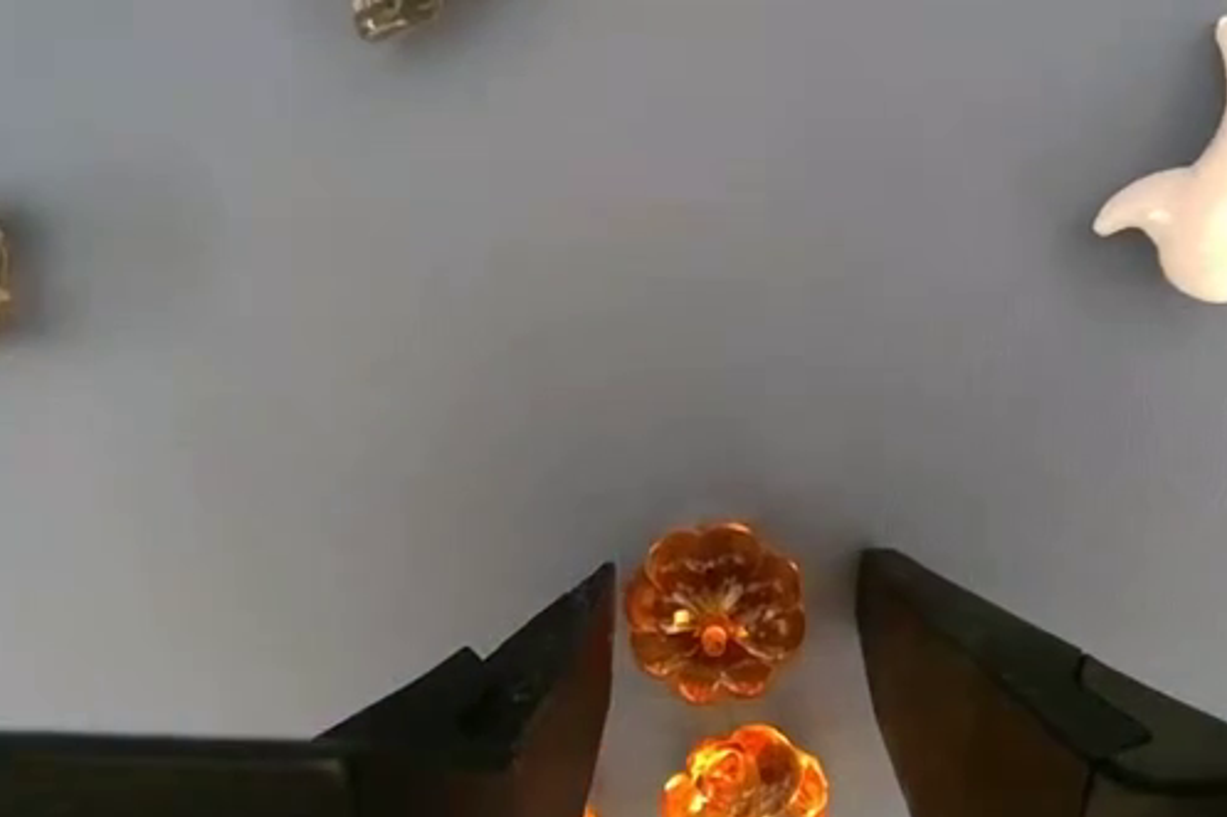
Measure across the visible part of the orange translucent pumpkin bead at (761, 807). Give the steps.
True size ≈ 2.0 cm
Opposite edges: (662, 807), (825, 807)
Size in the image = 825 − 662 = 163 px
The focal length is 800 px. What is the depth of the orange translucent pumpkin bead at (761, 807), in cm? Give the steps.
Depth = focal length × true size ÷ size in the image = 800 × 2.0 ÷ 163 = 9.8 cm
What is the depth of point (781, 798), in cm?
9.9
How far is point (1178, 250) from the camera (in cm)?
8.9
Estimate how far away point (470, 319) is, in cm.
9.9
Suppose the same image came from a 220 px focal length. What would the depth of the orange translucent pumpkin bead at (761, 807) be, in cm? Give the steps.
Depth = focal length × true size ÷ size in the image = 220 × 2.0 ÷ 163 = 2.7 cm
